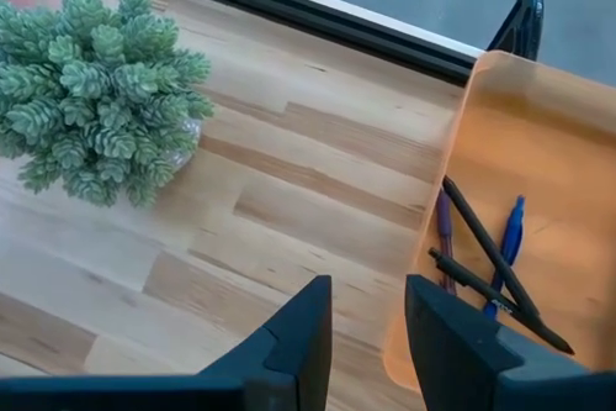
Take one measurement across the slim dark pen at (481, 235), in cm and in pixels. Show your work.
Physical span ≈ 13.2 cm
Opposite edges: (444, 177), (534, 316)
Apparent span = √((534 - 444)² + (316 - 177)²) = 166 px
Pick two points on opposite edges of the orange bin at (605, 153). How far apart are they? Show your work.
Physical span ≈ 19.6 cm
Opposite edges: (545, 322), (607, 86)
Apparent span = √((607 - 545)² + (322 - 86)²) = 244 px
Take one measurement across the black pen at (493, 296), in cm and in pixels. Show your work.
Physical span ≈ 14.1 cm
Opposite edges: (428, 253), (571, 348)
Apparent span = √((571 - 428)² + (348 - 253)²) = 172 px
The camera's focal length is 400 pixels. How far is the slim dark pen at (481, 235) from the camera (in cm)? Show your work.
Distance = focal length · physical span / apparent span = 400 · 13.2 / 166 = 31.8 cm
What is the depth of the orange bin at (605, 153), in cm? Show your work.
Distance = focal length · physical span / apparent span = 400 · 19.6 / 244 = 32.1 cm
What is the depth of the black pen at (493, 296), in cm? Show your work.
Distance = focal length · physical span / apparent span = 400 · 14.1 / 172 = 32.8 cm
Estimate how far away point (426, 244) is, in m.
0.344
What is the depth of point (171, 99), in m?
0.259
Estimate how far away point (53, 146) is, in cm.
23.3
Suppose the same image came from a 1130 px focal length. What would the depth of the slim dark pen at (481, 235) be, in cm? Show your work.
Distance = focal length · physical span / apparent span = 1130 · 13.2 / 166 = 89.9 cm
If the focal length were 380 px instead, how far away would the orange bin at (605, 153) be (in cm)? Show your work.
Distance = focal length · physical span / apparent span = 380 · 19.6 / 244 = 30.5 cm
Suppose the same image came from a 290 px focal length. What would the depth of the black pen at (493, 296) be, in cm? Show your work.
Distance = focal length · physical span / apparent span = 290 · 14.1 / 172 = 23.8 cm
